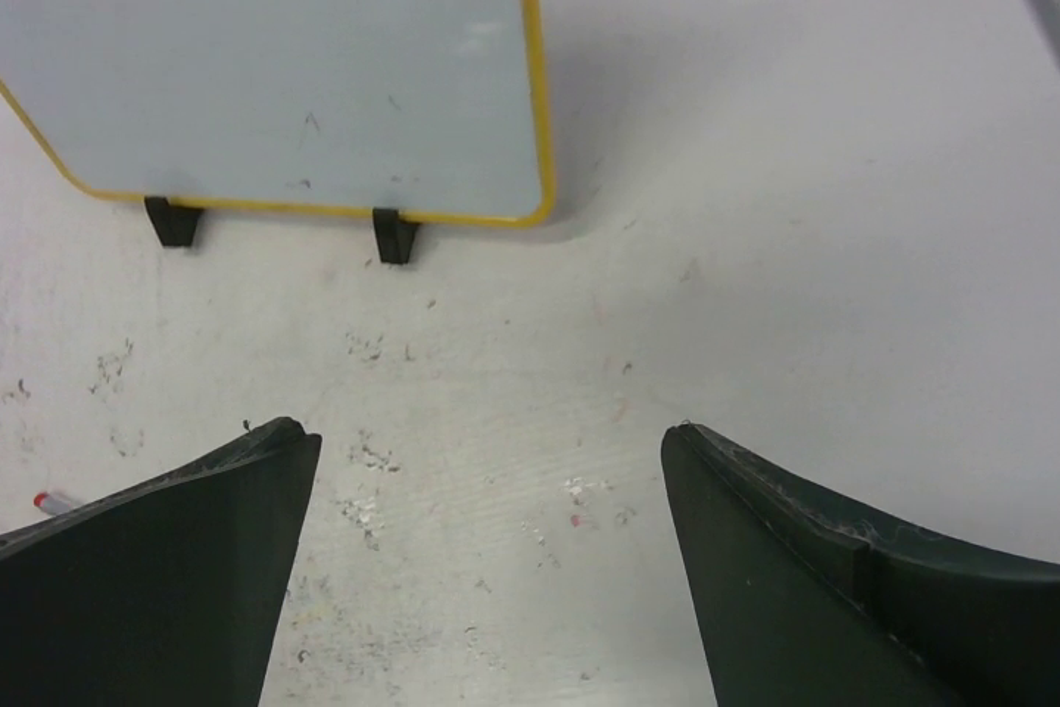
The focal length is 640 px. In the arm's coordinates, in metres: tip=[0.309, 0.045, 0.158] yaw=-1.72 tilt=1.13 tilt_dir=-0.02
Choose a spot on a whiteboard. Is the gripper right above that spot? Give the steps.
Whiteboard: at (323, 106)
Going straight down, the gripper lands at: (578, 471)
Offset right in the picture ≈ -0.101 m
Offset up in the picture ≈ 0.158 m
Picture right, in the arm's axes = (cos(yaw), sin(yaw)) = (cos(-1.72), sin(-1.72)) = (-0.149, -0.989)
Picture up, in the arm's axes = (-sin(yaw), cos(yaw)) = (0.989, -0.149)
Move = offset right × picture right + offset up × picture up = -0.101 × (-0.149, -0.989) + 0.158 × (0.989, -0.149) = (0.171, 0.076) m
Target = tip + move = (0.309, 0.045) + (0.171, 0.076) = (0.480, 0.121) m
Distance to move = √(0.171² + 0.076²) = 0.187 m
Lined up (within 0.02 m)? 0.187 ≥ 0.02, so no
